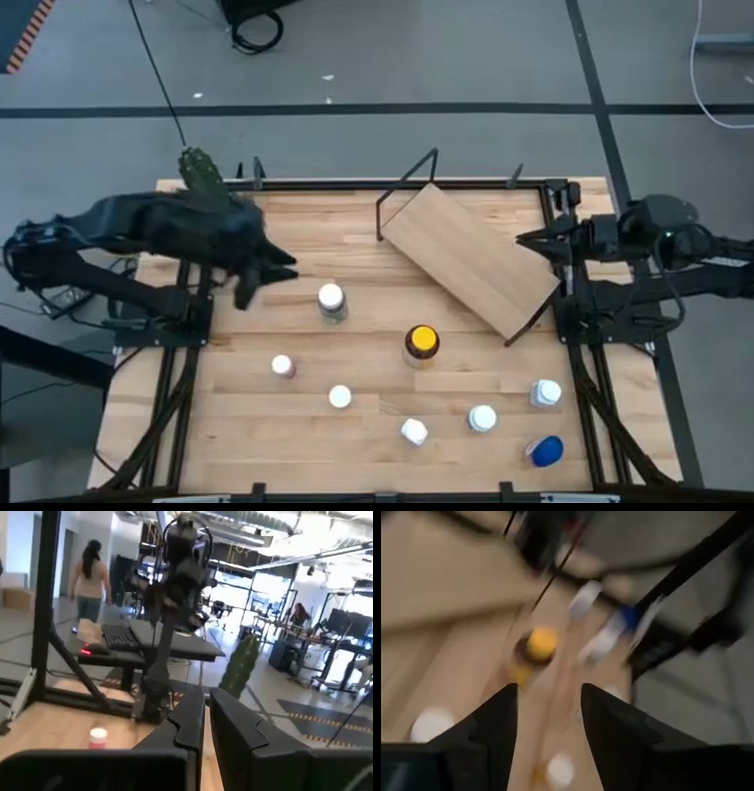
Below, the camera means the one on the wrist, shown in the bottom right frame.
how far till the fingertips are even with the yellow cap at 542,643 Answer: ~0.304 meters
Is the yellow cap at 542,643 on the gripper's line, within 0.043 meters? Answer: No
